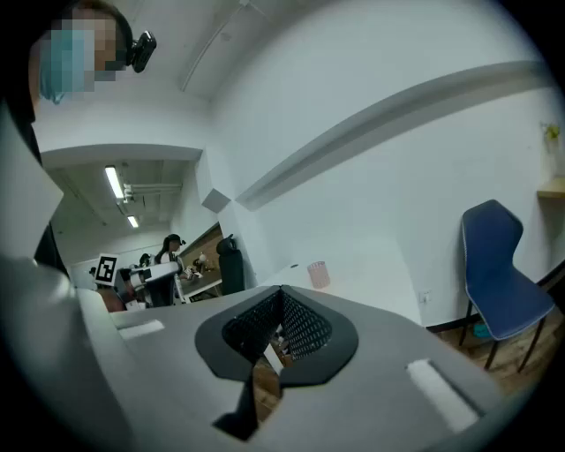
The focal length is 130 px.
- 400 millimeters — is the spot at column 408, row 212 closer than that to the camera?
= No.
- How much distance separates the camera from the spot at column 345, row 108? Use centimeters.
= 52.8
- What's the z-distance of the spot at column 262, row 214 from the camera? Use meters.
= 1.259
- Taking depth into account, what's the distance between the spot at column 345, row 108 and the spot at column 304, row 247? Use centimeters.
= 94.5
